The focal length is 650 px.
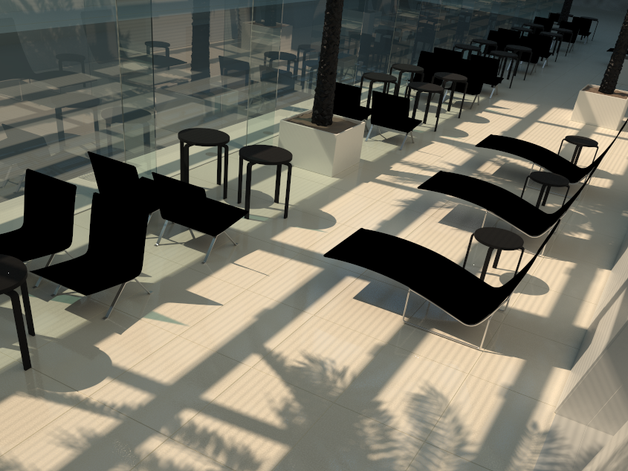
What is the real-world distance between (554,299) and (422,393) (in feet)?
8.79

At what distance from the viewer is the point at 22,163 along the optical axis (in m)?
7.26

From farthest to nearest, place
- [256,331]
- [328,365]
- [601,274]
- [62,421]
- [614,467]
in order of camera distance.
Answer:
1. [601,274]
2. [256,331]
3. [328,365]
4. [62,421]
5. [614,467]

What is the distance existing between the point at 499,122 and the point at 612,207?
4.65 meters

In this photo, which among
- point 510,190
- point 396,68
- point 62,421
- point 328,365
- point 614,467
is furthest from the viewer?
point 396,68

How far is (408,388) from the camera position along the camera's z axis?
5.58 m

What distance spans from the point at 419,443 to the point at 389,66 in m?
12.0

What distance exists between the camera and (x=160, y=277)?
6907mm

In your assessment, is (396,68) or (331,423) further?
(396,68)

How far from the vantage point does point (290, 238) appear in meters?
8.17

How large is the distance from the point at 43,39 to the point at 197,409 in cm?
443

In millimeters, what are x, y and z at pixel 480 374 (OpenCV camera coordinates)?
(1541, 1271, 5894)

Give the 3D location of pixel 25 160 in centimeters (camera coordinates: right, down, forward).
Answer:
(-315, -80, 729)

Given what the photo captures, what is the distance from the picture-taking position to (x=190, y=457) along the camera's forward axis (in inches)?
178

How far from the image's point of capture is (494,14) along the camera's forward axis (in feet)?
72.3

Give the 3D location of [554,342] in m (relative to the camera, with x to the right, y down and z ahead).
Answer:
(2.44, 1.08, 6.56)

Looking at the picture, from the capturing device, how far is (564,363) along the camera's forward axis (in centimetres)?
621

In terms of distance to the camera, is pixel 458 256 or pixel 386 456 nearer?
pixel 386 456

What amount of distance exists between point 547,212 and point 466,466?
19.8 ft

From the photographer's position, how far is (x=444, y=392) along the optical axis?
5.57 meters

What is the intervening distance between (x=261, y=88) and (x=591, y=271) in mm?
5634

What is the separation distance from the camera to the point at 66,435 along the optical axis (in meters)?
4.58

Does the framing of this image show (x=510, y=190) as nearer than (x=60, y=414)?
No
